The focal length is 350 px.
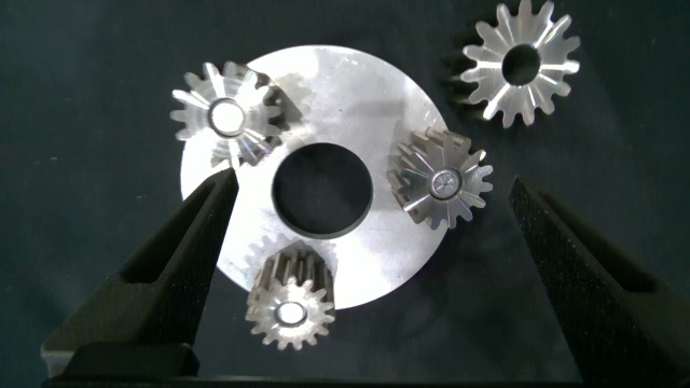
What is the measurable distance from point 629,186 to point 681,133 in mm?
37

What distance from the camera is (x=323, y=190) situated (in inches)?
7.16

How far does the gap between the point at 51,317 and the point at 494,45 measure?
0.874ft

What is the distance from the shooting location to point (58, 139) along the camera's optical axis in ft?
0.550

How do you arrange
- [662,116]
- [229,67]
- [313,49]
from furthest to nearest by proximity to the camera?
[662,116]
[313,49]
[229,67]

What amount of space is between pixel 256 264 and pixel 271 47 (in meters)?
0.109

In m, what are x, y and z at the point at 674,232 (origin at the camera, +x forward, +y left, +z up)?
(0.204, -0.193, -0.023)

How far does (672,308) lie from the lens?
0.234 feet

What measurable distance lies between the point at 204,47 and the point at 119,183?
0.266 ft

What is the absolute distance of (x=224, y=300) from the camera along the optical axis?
199 mm

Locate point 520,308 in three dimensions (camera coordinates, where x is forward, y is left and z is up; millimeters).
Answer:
(213, -107, -71)

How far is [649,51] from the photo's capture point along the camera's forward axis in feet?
0.561

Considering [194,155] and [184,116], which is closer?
[184,116]

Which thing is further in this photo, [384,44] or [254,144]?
[384,44]

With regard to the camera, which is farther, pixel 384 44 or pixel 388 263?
pixel 388 263

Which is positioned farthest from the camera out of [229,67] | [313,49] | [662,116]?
[662,116]

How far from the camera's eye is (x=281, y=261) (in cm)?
17.6

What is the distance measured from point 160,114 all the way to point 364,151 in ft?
0.328

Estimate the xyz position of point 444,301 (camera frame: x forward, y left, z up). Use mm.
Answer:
(208, -60, -64)

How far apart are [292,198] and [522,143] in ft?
0.403

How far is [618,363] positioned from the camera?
7.3 centimetres

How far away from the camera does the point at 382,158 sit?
0.565ft

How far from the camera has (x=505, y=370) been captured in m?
0.227
